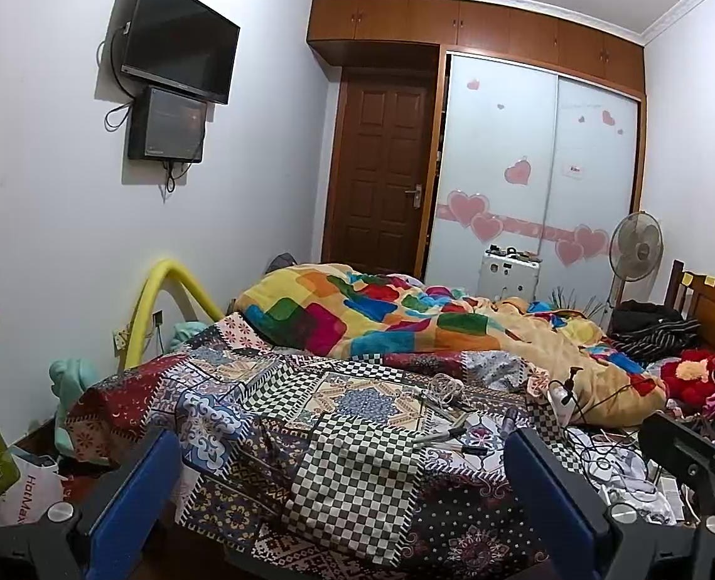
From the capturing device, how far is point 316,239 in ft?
11.21

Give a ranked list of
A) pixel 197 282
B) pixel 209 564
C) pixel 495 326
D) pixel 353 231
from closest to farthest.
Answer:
pixel 209 564 < pixel 495 326 < pixel 197 282 < pixel 353 231

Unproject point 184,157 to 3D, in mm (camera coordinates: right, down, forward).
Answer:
(-710, -566, 1434)

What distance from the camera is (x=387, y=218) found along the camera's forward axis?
3.24 metres

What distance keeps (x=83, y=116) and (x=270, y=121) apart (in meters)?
1.42

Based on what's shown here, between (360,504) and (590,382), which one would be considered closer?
(360,504)

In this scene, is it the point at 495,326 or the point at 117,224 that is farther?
the point at 117,224

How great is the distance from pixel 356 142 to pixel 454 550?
315.2cm

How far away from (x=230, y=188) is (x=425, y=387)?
162.7cm

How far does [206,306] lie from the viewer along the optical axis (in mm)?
1790

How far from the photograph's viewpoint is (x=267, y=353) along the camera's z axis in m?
0.90

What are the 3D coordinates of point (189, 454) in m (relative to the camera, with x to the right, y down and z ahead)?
(-0.266, 0.259, 0.531)

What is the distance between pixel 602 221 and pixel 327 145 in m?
2.30

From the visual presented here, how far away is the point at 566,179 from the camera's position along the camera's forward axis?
2294mm

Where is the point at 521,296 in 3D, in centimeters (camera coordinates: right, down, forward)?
(96.9, 2.4, 214.4)

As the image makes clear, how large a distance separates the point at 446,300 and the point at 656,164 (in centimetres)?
205.3

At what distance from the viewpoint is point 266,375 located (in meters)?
0.76

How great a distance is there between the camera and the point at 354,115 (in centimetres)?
310.3

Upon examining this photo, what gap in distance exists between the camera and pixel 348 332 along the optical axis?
43.38 inches

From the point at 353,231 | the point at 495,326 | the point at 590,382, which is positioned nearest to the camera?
the point at 590,382

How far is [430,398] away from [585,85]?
2.61 meters

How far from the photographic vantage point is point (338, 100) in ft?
10.15

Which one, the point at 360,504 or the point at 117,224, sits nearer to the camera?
the point at 360,504
